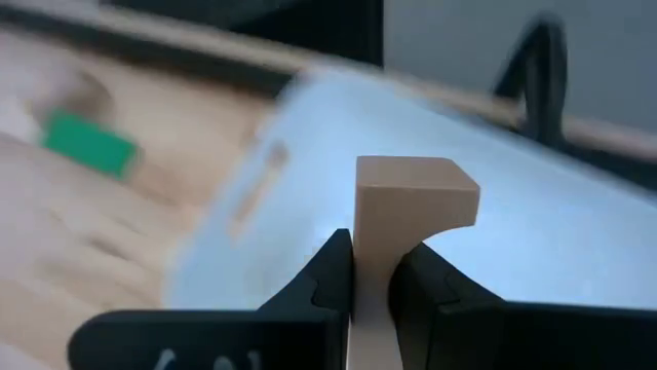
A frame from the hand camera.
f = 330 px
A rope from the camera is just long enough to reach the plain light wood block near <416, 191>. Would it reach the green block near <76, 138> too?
No
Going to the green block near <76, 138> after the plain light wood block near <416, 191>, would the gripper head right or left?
Left
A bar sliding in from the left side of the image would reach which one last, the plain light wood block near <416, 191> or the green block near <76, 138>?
The plain light wood block
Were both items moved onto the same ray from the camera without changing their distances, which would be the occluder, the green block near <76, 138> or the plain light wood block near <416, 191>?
The plain light wood block
